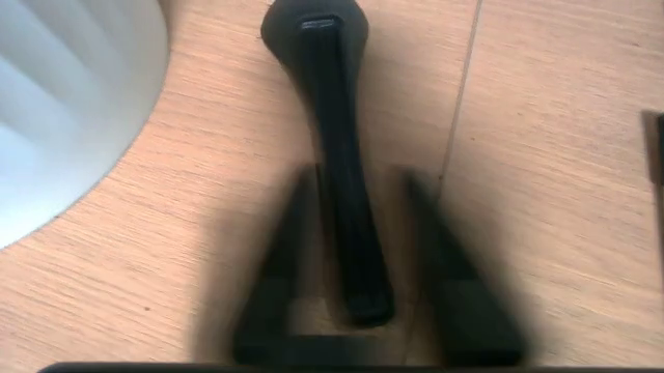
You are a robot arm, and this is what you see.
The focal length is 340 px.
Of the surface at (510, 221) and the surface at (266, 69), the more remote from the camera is the surface at (266, 69).
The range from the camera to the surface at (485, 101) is 154 mm.
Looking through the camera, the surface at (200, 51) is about 174 mm away.
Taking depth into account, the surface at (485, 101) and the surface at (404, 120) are 38 mm apart.
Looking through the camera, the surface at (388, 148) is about 152 mm away.
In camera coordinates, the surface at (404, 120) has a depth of 154 mm.
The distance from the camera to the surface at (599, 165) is 143 mm.
